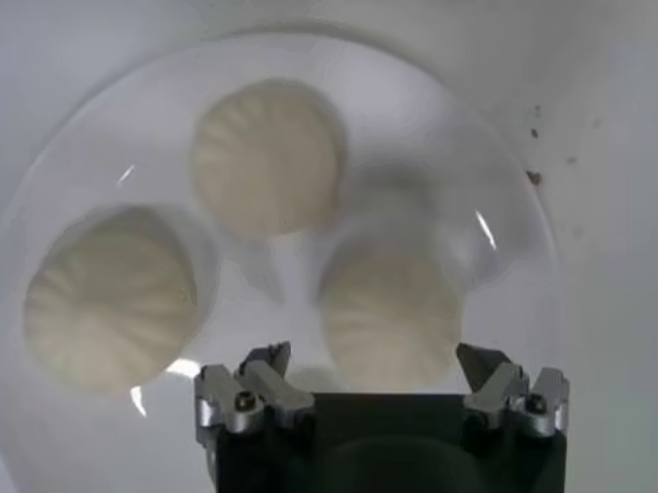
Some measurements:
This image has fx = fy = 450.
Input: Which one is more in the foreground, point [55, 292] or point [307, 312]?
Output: point [55, 292]
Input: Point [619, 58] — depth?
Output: roughly 29 centimeters
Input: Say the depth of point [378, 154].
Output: roughly 27 centimeters
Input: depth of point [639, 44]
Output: roughly 29 centimeters
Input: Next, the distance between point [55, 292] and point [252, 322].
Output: roughly 10 centimeters
